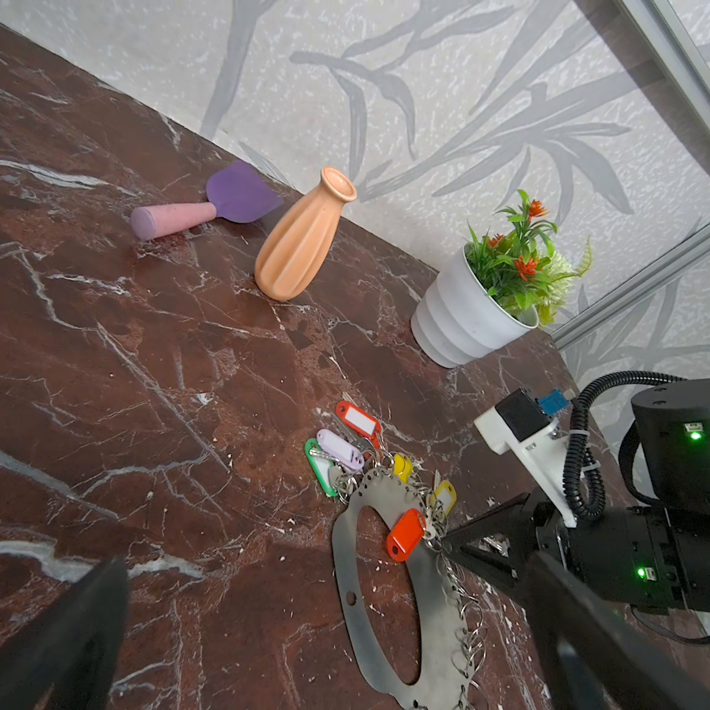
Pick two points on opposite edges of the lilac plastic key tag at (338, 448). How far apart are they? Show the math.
Actual size ~ 5.2 cm
Opposite edges: (317, 433), (363, 466)
Size in the image = sqrt((363 - 317)**2 + (466 - 433)**2) = 57 px
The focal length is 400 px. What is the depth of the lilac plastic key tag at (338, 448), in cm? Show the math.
Depth = focal length * actual size / size in the image = 400 * 5.2 / 57 = 36.5 cm
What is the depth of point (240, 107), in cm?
52.3
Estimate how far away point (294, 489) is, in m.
0.31
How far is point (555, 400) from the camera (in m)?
0.29
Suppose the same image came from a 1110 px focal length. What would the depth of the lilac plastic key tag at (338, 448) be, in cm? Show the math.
Depth = focal length * actual size / size in the image = 1110 * 5.2 / 57 = 101.3 cm
